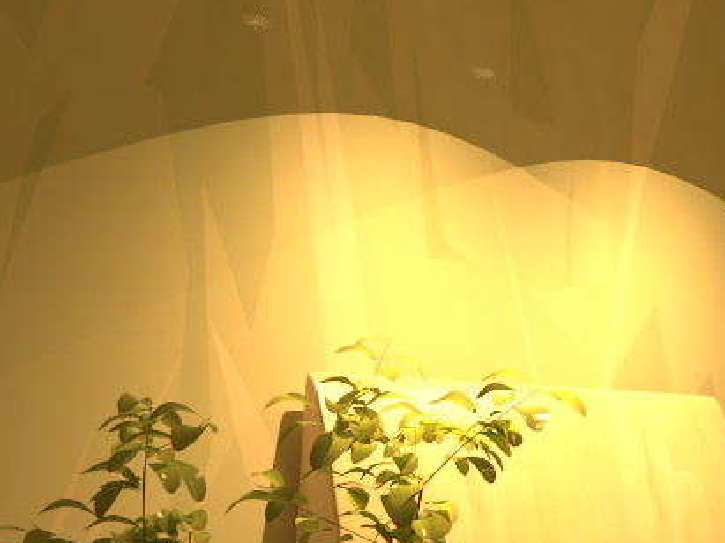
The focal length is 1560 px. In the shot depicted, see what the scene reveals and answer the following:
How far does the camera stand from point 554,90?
3.10m

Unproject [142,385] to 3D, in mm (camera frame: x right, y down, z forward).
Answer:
(-353, 182, 2547)

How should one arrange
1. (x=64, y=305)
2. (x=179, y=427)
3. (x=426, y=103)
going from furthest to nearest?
(x=426, y=103), (x=64, y=305), (x=179, y=427)

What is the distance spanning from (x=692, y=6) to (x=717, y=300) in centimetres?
64

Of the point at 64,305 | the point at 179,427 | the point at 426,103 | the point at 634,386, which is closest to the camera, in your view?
the point at 179,427

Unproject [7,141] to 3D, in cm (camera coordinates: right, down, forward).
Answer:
(-54, -20, 243)

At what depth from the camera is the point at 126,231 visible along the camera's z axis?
100 inches

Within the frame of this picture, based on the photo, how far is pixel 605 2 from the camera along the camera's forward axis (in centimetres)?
319

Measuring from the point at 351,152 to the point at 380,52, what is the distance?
200mm

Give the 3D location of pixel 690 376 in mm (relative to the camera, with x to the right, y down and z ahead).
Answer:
(697, 223, 3291)

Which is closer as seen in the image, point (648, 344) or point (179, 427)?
point (179, 427)

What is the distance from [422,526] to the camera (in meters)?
2.24

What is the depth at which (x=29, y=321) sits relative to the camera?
8.01 feet

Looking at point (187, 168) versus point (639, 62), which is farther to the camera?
point (639, 62)

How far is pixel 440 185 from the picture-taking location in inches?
115

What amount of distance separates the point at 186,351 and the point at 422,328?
19.3 inches

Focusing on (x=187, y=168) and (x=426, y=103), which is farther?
(x=426, y=103)

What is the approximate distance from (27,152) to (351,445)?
691 mm

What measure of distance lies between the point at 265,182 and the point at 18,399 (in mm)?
567

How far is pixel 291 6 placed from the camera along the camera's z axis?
274 cm

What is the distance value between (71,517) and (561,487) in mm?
912

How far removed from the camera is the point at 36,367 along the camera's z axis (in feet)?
8.02

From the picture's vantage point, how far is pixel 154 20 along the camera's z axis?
102 inches
